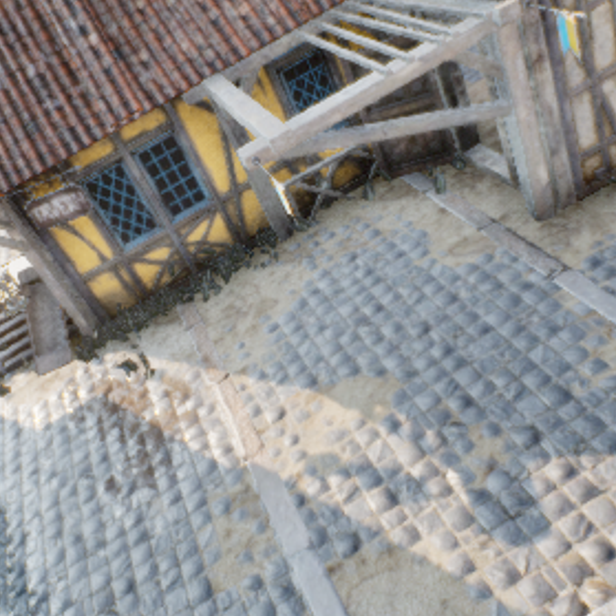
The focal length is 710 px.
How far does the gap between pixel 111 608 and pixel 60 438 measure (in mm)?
2972

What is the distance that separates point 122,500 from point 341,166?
239 inches

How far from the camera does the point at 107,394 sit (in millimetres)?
9948

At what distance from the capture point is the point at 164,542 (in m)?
7.69

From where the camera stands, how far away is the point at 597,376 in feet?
24.1

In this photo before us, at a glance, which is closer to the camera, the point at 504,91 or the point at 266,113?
the point at 266,113

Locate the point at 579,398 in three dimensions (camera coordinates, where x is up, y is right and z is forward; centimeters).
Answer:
(-85, 259, 722)

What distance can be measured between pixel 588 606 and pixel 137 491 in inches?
192

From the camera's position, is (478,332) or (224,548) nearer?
(224,548)

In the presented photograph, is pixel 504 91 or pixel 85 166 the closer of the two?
pixel 504 91

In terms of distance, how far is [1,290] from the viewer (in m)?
8.73

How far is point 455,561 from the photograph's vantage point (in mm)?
6445

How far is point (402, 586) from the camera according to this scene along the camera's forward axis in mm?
6447

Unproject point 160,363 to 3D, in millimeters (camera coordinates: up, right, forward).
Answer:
(-768, -2156, 10038)

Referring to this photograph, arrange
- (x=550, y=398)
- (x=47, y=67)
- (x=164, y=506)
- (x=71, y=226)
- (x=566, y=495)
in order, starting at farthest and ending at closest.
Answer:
(x=71, y=226) → (x=47, y=67) → (x=164, y=506) → (x=550, y=398) → (x=566, y=495)

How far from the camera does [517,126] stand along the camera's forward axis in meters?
8.43

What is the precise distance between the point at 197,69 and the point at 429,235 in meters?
3.93

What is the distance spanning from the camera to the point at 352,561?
678cm

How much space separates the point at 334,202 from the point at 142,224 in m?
3.15

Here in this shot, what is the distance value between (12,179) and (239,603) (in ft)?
19.7

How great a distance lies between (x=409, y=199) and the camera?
425 inches

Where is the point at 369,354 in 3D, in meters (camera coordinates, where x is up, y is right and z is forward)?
(-0.53, 0.70, 8.68)

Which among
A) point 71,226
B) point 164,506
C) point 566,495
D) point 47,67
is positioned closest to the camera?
point 566,495
